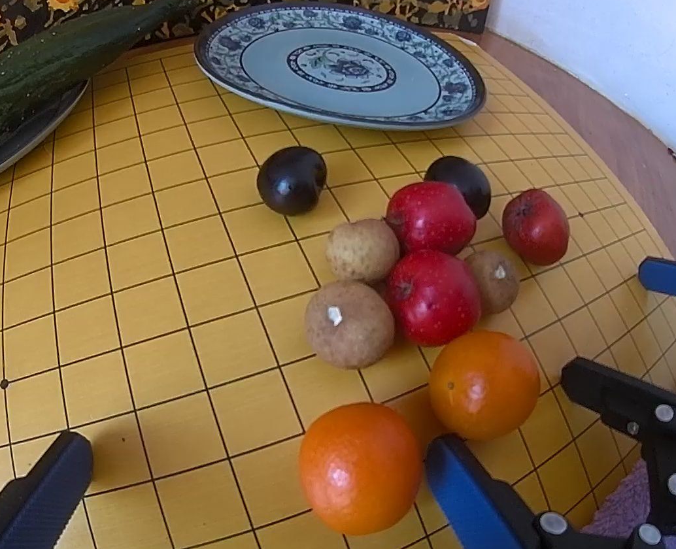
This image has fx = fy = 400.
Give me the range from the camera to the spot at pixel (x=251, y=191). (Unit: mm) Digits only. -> 162
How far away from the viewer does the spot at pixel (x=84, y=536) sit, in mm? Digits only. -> 79
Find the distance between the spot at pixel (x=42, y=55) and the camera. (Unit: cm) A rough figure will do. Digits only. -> 14
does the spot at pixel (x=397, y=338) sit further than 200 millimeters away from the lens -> no
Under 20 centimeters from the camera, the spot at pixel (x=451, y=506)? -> yes
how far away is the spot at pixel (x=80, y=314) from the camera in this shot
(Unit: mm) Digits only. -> 118
